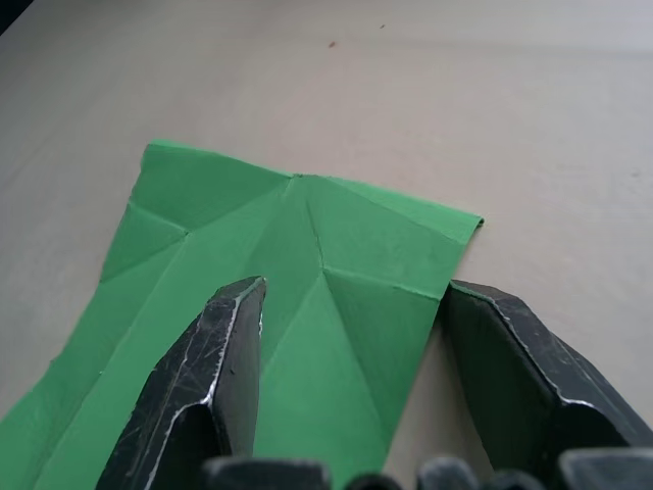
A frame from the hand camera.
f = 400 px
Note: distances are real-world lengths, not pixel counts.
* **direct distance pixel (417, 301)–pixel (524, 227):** 3.5cm
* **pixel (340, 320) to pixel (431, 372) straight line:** 2.6cm
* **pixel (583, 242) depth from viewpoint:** 9.5cm
